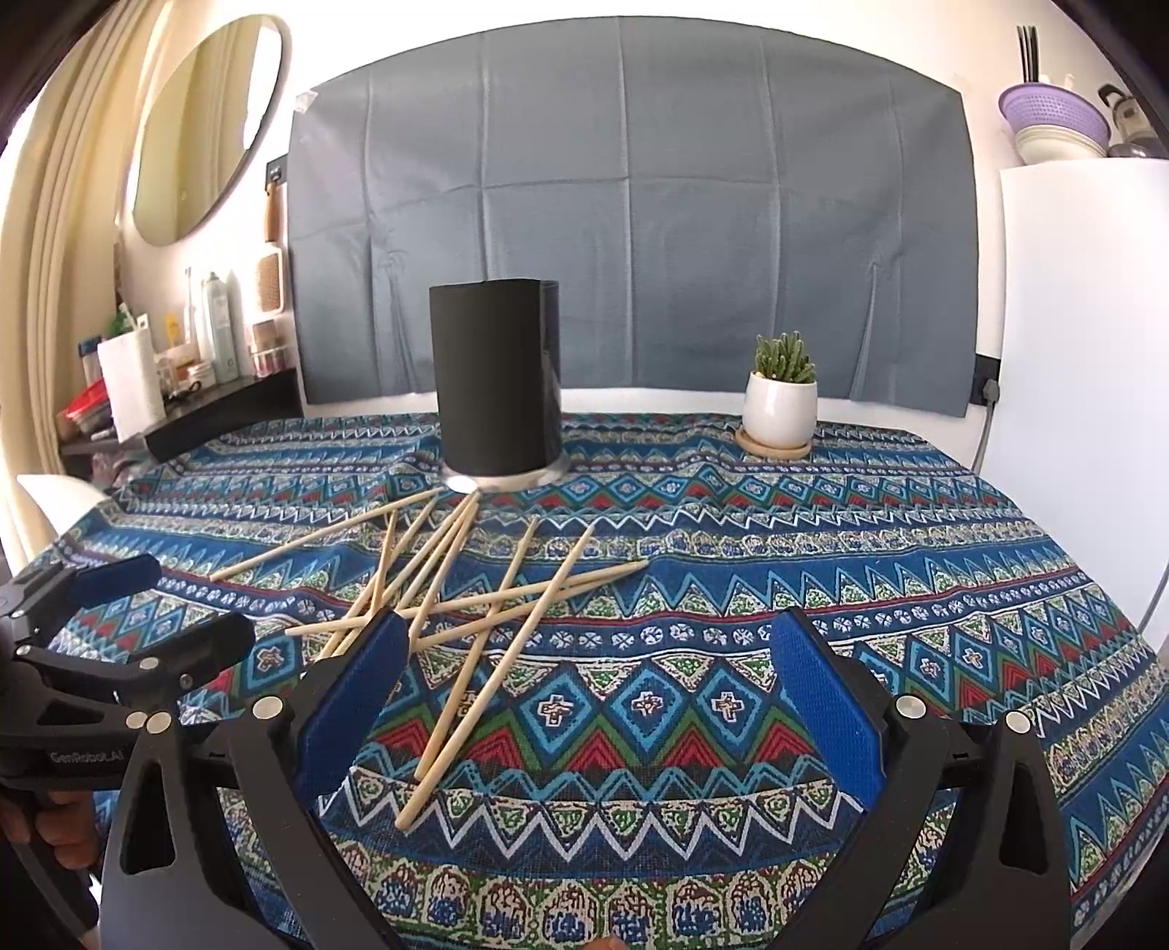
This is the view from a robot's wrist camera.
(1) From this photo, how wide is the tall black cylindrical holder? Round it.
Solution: 10 cm
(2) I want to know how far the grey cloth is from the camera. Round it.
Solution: 50 cm
